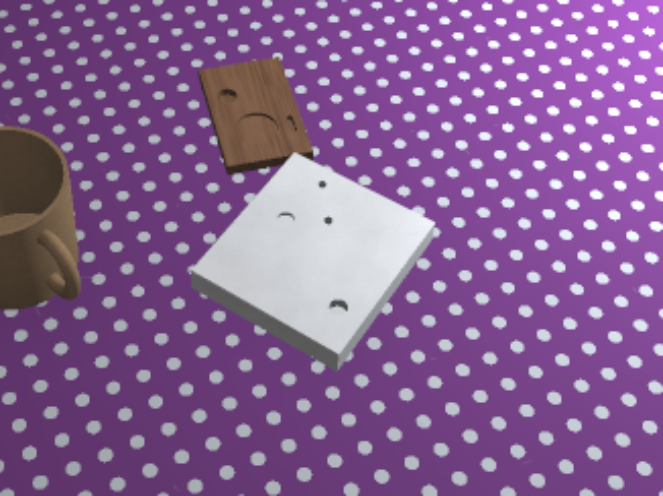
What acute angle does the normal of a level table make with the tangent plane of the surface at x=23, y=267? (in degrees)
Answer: 3
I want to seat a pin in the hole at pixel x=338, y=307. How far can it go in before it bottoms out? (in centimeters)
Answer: 0.8
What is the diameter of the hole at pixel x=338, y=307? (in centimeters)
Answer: 1.3
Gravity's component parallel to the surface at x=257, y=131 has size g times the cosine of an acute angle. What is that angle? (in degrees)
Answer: 89
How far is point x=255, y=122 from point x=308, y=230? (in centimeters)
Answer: 12.0
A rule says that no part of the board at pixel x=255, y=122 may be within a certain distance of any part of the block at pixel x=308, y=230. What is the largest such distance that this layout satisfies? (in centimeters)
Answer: 0.7
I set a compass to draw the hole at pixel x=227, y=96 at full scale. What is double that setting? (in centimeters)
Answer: 1.6
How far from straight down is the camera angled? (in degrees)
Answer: 37
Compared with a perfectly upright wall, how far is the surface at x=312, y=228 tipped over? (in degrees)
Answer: 90
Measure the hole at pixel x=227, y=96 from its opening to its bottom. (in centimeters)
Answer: 0.7
